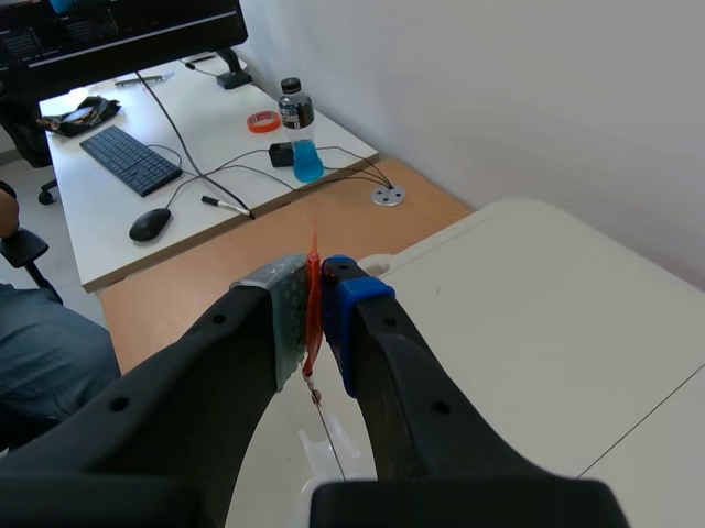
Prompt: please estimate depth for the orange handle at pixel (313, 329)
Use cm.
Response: Approximately 12.7 cm

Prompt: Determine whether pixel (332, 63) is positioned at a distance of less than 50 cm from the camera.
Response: No

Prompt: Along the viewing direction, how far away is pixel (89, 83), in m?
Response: Approximately 1.095 m

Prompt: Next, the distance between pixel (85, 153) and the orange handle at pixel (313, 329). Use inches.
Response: Approximately 53.6 in

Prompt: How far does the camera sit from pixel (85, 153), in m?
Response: Approximately 1.206 m

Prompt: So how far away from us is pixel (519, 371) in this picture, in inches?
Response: Approximately 15.1 in

